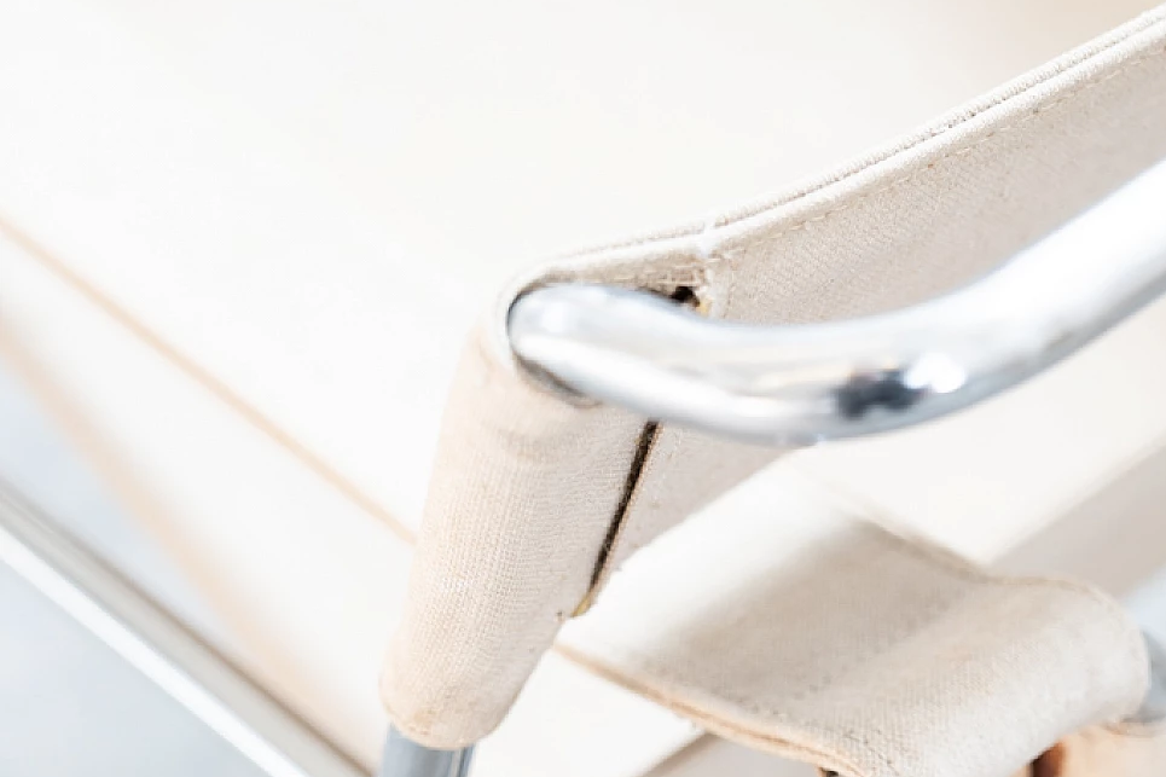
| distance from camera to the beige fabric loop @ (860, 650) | 91 cm. |
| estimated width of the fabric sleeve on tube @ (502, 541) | 4 cm. |
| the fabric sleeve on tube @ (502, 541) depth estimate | 79 cm. |
